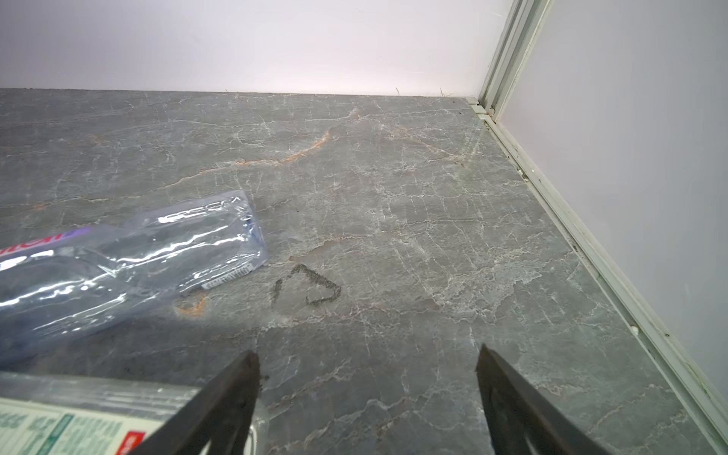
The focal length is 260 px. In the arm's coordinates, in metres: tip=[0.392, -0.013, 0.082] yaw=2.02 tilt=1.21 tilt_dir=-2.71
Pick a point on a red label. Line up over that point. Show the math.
Red label: at (135, 436)
Where the gripper would land: (360, 402)
Error right in the image: about -0.077 m
Error up in the image: about -0.019 m
Image right, in the arm's axes = (cos(yaw), sin(yaw)) = (cos(2.02), sin(2.02)) = (-0.434, 0.901)
Image up, in the arm's axes = (-sin(yaw), cos(yaw)) = (-0.901, -0.434)
Move = error right * image right + error up * image up = -0.077 * (-0.434, 0.901) + (-0.019) * (-0.901, -0.434) = (0.051, -0.061) m
Target = tip + move = (0.392, -0.013) + (0.051, -0.061) = (0.443, -0.074) m
Length of the move = sqrt(0.051^2 + (-0.061)^2) = 0.080 m
Lined up already (within 0.02 m)? 0.080 >= 0.02, so no
